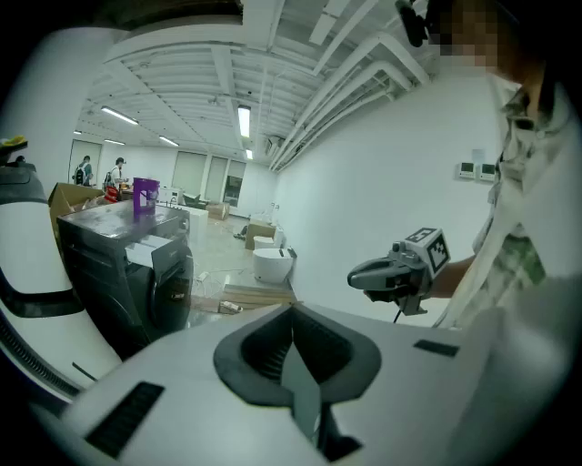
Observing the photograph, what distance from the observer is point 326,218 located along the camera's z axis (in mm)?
1678

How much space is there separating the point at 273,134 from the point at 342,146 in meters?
2.318

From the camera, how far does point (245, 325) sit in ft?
0.230

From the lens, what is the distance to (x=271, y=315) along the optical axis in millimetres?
85

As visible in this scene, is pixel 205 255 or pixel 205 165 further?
pixel 205 165

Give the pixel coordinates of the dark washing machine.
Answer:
(126,268)

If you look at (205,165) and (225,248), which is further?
(205,165)

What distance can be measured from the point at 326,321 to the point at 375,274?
0.555 ft

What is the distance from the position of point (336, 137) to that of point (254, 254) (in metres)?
2.186

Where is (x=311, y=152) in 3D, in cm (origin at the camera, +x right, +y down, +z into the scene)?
(39.6, -160.7, 243.9)

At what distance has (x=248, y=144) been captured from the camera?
374.8 centimetres

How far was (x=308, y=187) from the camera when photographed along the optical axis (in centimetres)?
231.5

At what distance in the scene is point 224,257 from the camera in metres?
2.674

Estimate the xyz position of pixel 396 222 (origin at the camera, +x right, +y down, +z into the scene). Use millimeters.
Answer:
(701, -80, 788)

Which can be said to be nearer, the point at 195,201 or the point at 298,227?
the point at 298,227

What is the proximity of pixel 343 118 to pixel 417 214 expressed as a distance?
170.7 centimetres

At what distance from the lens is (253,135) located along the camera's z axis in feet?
10.059

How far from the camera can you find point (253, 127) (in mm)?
2652
